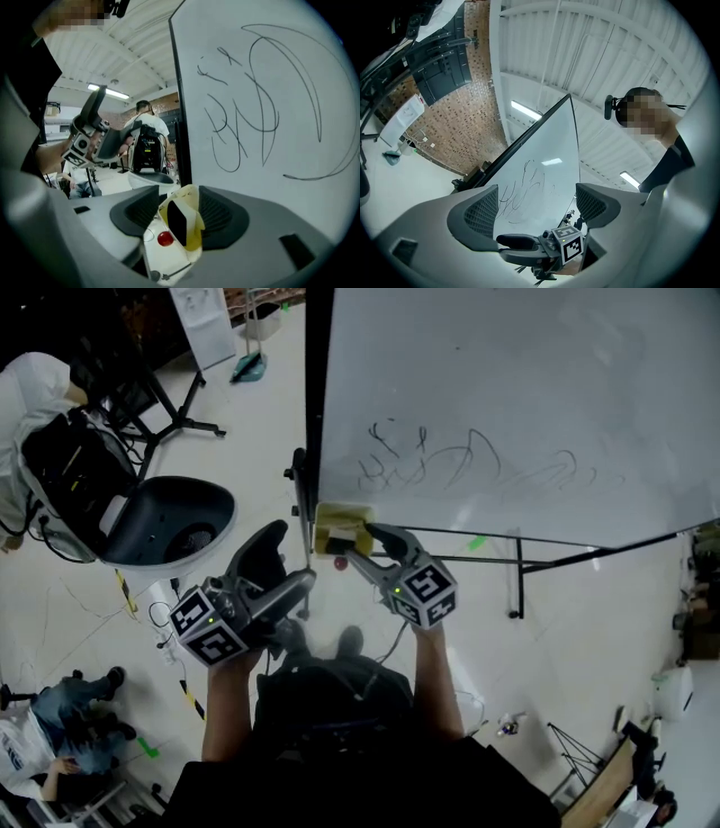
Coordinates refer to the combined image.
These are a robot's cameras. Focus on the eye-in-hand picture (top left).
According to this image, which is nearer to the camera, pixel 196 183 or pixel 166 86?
pixel 196 183

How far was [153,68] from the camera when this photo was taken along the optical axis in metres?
1.664

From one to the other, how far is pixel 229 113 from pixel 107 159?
24.6 centimetres

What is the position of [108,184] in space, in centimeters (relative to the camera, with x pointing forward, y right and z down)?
(201.5, -220.0, 129.1)

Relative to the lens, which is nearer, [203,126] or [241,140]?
[241,140]

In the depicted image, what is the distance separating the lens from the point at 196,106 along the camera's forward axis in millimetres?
163

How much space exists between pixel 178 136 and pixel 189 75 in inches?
5.79

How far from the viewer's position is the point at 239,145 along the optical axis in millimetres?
106

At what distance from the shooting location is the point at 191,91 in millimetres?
165

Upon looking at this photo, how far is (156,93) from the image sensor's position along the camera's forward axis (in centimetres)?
254.2

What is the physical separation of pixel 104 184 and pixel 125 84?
10.479ft

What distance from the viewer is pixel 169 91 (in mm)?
2369

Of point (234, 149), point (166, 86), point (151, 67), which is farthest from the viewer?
point (166, 86)

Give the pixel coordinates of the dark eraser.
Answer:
(176, 220)

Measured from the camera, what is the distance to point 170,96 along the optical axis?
2383mm

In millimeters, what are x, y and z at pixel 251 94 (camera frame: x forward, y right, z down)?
(80, 92, -63)

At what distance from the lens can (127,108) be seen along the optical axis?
9.935 ft

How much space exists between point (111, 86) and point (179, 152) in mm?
3157
